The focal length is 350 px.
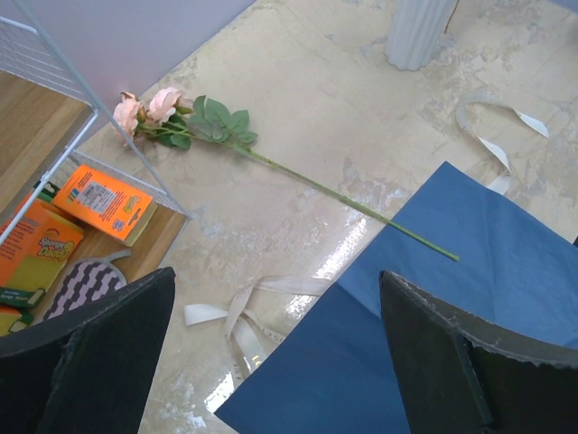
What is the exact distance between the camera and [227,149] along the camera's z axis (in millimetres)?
578

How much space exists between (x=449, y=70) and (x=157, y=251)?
22.78 inches

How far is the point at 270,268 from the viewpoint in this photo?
0.502 m

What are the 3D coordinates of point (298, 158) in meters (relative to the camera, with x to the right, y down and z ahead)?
(0.006, -0.098, 0.567)

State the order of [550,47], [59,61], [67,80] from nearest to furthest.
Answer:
[59,61] < [67,80] < [550,47]

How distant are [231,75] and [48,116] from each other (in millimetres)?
391

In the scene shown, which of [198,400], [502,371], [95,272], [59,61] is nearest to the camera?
[502,371]

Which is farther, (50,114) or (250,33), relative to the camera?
(250,33)

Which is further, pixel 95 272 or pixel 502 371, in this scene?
pixel 95 272

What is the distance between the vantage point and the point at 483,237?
505 mm

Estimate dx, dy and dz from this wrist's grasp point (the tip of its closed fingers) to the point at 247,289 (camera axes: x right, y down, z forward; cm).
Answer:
(-5.7, 7.2, 34.0)

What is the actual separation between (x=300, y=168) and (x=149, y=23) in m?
0.336

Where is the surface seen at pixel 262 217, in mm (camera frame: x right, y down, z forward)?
(-49, -4, 532)

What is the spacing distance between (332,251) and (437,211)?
169 mm

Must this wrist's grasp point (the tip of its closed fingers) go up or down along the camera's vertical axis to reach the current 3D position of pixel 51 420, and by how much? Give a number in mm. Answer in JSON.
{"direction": "down", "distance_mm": 17}

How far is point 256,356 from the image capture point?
18.08 inches

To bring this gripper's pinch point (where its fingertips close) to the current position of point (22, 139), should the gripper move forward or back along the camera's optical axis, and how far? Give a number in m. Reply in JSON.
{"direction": "forward", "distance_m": 0.143}

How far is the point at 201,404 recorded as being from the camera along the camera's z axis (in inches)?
17.31

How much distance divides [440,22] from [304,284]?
1.476 ft

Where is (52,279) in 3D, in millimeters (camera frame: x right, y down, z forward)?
(-337, 83, 485)

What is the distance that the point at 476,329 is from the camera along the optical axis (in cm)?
8.5

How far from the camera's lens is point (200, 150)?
0.579 m

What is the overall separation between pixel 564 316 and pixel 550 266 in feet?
0.224

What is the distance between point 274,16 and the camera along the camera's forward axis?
68.8 cm

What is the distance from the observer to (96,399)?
0.089 metres

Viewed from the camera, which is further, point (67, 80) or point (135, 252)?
point (135, 252)

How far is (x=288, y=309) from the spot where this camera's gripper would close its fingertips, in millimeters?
346
